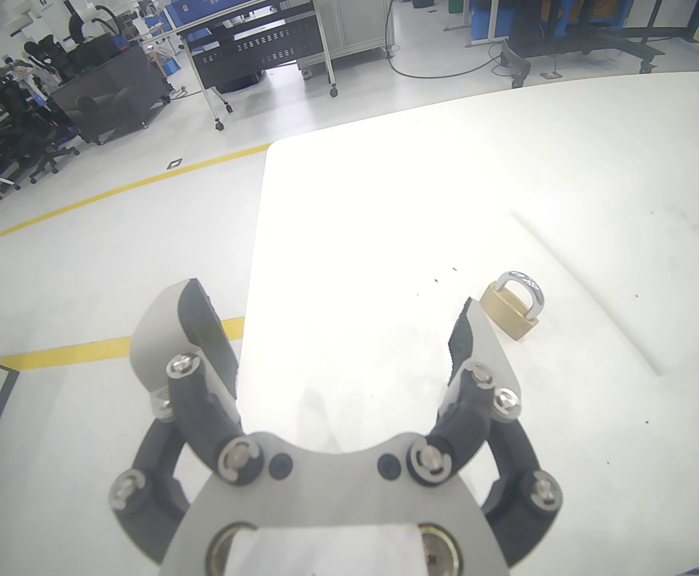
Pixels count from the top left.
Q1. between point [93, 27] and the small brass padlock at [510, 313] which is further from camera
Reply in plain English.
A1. Point [93, 27] is further.

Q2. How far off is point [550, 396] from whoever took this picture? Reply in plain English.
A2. Depth: 18.9 centimetres.

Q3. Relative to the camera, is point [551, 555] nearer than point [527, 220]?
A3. Yes.

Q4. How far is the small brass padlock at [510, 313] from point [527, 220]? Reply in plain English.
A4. About 13.4 centimetres, straight-line.

